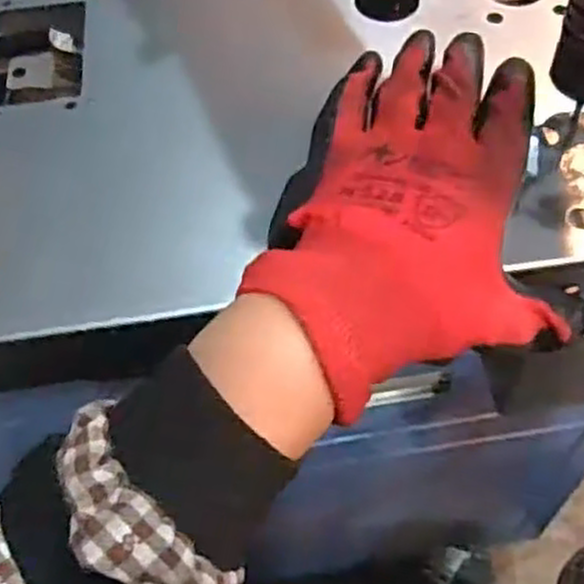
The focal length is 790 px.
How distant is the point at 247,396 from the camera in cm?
24.1

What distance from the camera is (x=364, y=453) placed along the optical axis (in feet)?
2.219

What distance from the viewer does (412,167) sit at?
0.281 metres

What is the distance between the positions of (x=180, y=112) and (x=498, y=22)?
0.529ft

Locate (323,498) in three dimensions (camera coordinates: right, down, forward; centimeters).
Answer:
(2.9, 18.9, 76.0)

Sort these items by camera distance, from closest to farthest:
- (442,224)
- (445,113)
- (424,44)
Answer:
(442,224) → (445,113) → (424,44)

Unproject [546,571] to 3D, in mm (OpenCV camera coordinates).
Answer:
(339, 367, 1101)

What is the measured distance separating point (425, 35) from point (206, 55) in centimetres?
10.5

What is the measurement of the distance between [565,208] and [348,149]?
0.094 m

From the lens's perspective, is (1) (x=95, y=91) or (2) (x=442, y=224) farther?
(1) (x=95, y=91)

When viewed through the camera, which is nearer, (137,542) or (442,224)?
(137,542)

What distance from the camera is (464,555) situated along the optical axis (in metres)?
1.026

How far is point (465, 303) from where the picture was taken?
269 millimetres

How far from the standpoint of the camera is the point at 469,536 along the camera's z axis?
0.955m

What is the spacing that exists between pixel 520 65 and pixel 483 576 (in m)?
0.858

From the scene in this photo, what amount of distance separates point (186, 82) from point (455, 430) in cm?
40.5

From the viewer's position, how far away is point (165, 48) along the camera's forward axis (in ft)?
1.214

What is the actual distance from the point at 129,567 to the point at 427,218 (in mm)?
140

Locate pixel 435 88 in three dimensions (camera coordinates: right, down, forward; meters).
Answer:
(0.059, -0.084, 0.317)

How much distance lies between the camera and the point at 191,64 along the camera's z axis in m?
0.367

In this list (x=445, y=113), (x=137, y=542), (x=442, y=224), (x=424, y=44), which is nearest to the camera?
(x=137, y=542)

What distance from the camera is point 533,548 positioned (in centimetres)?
113.0

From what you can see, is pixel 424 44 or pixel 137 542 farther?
pixel 424 44
